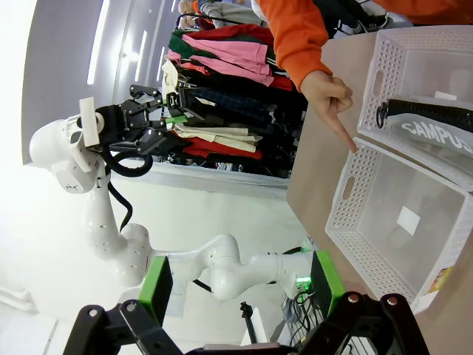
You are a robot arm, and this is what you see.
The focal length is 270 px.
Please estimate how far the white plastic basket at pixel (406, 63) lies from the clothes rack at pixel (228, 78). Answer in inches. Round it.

~55in

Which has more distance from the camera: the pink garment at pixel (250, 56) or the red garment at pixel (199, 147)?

The red garment

